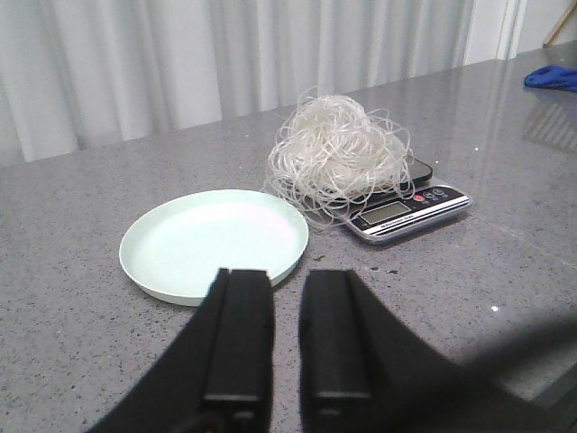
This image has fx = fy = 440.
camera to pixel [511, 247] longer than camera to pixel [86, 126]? no
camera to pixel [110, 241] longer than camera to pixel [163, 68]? no
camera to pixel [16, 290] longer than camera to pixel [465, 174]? no
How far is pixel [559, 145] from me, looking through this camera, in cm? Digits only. 66.0
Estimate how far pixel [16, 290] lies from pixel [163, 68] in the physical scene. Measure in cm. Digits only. 46.2
